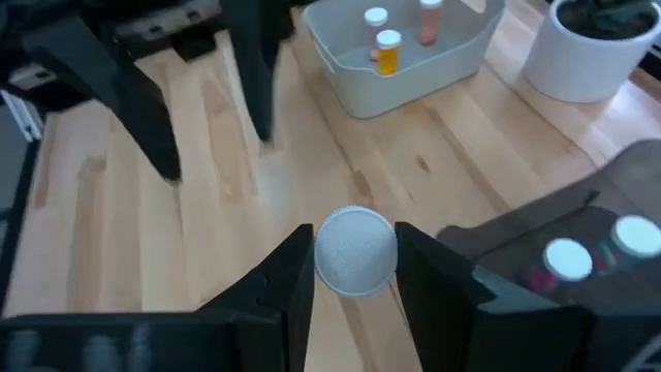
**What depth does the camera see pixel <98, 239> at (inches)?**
14.3

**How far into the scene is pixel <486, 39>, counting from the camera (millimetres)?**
362

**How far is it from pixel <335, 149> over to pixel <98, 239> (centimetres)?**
27.6

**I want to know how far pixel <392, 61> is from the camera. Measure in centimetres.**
38.3

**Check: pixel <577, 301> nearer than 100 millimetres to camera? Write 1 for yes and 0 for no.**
0

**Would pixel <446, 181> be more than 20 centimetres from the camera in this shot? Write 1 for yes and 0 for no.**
1

